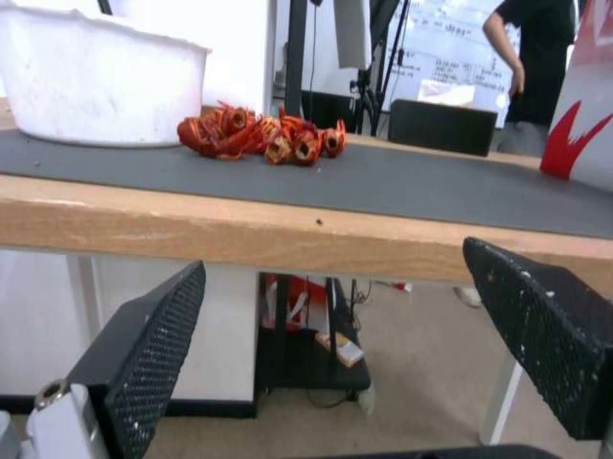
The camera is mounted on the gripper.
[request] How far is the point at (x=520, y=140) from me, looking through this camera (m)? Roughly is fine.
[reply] 1.7 m
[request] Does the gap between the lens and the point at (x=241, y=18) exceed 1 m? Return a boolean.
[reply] False
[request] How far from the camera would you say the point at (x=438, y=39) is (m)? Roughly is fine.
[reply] 2.4 m
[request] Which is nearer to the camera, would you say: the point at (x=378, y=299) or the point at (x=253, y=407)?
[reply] The point at (x=253, y=407)
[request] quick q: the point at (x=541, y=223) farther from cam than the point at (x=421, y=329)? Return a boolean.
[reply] False
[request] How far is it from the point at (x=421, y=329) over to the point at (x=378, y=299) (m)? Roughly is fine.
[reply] 0.3 m
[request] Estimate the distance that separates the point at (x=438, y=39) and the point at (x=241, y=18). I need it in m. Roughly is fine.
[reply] 2.2 m
